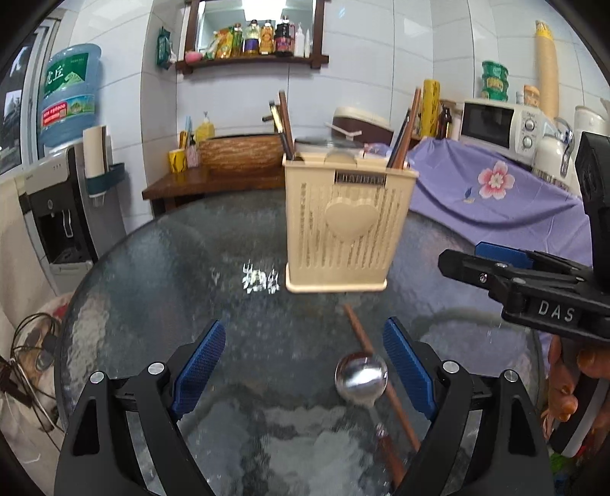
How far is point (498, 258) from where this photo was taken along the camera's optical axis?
0.15m

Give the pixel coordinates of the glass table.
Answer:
(153, 275)

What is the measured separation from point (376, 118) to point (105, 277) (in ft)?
3.87

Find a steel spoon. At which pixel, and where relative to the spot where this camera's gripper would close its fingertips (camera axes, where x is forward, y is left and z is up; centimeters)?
(360, 378), offset (3.8, -4.6, -6.4)

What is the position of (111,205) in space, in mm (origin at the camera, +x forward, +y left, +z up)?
(683, 773, 206)

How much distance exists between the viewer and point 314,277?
0.28 meters

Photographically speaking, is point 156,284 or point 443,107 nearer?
point 156,284

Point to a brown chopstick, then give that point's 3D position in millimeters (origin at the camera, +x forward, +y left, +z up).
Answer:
(396, 405), at (164, -80, -131)

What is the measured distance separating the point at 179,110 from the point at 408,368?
4.457 feet

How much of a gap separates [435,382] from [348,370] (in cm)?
12.2

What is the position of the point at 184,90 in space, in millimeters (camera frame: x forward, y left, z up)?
(868, 625, 861)

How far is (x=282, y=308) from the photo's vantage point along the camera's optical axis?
267mm

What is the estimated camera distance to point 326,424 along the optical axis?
0.15m

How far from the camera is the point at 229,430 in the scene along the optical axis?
0.469ft

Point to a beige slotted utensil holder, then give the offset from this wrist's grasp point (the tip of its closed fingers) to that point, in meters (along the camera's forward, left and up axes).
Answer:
[339,221], offset (0.108, -0.037, 0.071)

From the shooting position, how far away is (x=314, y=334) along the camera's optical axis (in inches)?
9.33

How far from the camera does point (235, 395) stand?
17.2 cm

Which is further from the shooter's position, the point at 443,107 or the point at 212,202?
the point at 443,107

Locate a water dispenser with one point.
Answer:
(61, 198)

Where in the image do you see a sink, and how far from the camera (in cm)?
(236, 153), 74.0 cm

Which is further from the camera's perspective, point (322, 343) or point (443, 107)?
point (443, 107)

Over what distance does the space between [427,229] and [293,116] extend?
950 millimetres

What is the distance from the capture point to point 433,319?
255 millimetres
